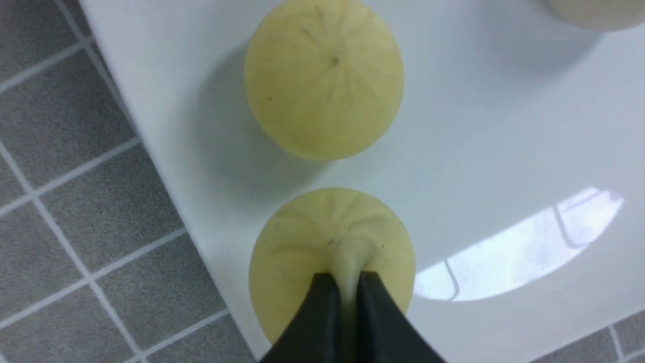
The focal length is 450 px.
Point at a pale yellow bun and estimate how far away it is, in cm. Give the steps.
Pixel: (323, 76)
Edges: (244, 80), (403, 80)
Size in the image = 403 - 244 = 159 px
Physical size ~ 5.0 cm
Distance = focal length * physical size / size in the image = 450 * 5.0 / 159 = 14.2 cm
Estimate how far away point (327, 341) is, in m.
0.085
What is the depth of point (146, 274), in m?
0.183
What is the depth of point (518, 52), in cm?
18.5
